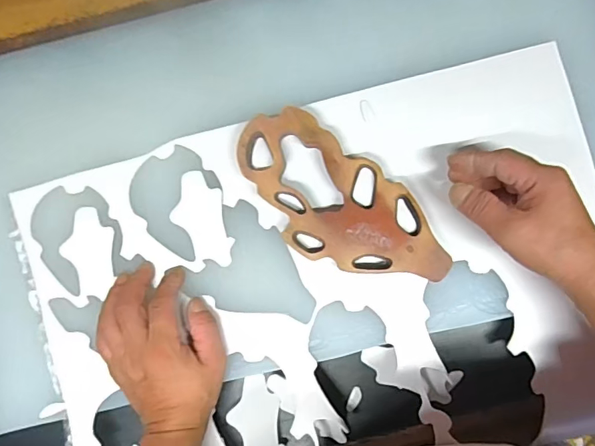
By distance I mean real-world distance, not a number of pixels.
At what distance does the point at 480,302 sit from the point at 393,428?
16.0 centimetres

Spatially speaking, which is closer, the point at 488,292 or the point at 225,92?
the point at 488,292

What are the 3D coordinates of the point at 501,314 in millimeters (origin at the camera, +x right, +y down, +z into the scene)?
(201, 90, 454)

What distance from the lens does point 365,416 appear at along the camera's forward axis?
0.487 meters

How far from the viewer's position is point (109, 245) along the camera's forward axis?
1.607ft

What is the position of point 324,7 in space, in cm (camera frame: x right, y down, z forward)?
(2.8, -21.7, 48.8)

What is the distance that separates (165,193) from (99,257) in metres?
0.091

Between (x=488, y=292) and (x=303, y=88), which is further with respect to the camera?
(x=303, y=88)

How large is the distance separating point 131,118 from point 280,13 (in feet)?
0.603

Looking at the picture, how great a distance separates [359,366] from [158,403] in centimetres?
19.9

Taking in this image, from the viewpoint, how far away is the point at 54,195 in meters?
0.496

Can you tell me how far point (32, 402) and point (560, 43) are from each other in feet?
2.100

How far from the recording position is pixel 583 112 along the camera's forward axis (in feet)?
1.516

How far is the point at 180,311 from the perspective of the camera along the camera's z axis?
18.83 inches

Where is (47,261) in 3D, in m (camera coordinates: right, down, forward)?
(-0.249, 0.039, 0.497)

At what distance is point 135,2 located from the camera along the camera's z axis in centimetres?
44.0

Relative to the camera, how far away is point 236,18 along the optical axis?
48.2 cm

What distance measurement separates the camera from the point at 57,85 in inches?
18.88

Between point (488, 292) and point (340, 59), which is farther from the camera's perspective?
point (340, 59)

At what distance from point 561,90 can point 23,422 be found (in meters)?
0.629

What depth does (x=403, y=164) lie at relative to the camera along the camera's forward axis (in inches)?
18.54
